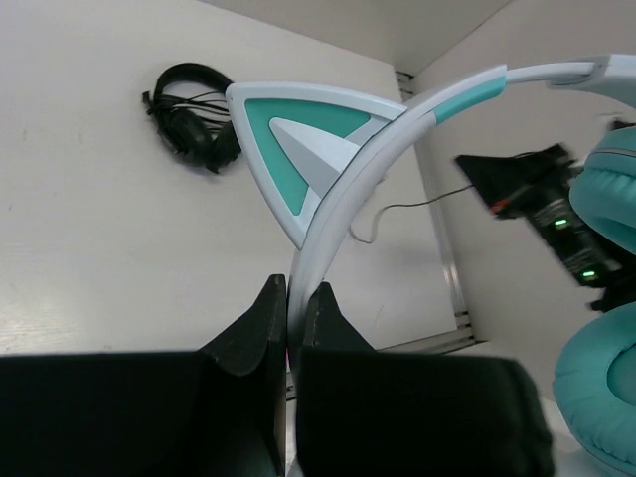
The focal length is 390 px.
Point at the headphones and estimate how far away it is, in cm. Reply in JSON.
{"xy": [204, 139], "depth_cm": 58.1}
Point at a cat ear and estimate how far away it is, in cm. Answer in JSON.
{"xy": [301, 131], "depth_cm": 11.7}
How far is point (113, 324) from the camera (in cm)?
51.1
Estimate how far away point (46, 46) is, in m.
0.556
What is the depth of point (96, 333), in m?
0.498
